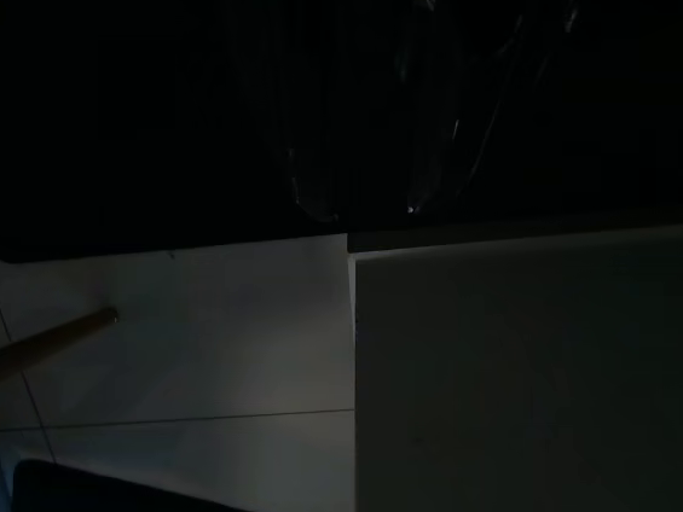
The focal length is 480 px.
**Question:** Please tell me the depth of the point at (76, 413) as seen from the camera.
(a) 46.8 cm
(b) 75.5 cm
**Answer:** b

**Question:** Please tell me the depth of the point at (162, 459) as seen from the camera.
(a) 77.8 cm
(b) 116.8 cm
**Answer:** a

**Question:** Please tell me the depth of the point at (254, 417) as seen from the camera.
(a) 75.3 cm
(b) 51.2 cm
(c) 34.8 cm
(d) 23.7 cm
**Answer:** a

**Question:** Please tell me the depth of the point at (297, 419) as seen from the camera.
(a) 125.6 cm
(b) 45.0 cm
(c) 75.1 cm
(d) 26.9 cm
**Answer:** c

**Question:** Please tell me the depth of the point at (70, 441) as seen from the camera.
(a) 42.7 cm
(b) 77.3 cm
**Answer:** b

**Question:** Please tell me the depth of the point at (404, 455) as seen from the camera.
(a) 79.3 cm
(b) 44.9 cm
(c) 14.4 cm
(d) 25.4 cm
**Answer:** d

